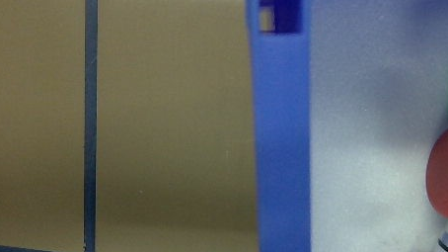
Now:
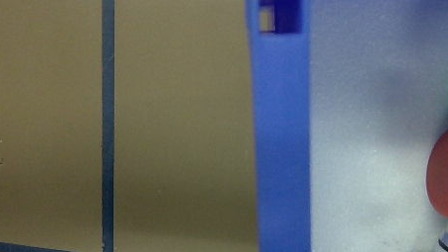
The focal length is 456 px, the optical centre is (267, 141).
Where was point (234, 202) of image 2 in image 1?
[215, 202]
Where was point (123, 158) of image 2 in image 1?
[106, 159]
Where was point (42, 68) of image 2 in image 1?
[25, 70]
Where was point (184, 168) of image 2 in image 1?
[166, 169]
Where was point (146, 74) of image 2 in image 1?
[129, 77]
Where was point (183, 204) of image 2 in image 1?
[164, 204]
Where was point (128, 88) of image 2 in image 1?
[111, 90]
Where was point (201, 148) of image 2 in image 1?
[183, 150]
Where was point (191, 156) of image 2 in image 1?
[173, 157]
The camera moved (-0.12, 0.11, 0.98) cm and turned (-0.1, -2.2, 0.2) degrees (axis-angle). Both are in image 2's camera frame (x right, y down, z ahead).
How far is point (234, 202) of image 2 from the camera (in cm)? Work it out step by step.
Match in image 1: (215, 202)
Lens distortion: small
Without the rotation = (215, 202) rotated by (0.1, 2.2, -0.2) degrees = (233, 201)
Disparity in x = 233 - 234 = -1 px, too small to triangulate
Depth by eye ≈ 37.8 cm
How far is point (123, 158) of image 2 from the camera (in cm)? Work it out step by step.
Match in image 1: (106, 159)
Lens distortion: small
Without the rotation = (106, 159) rotated by (0.1, 2.2, -0.2) degrees = (126, 159)
Disparity in x = 126 - 123 = 3 px, too small to triangulate
Depth by eye ≈ 37.9 cm
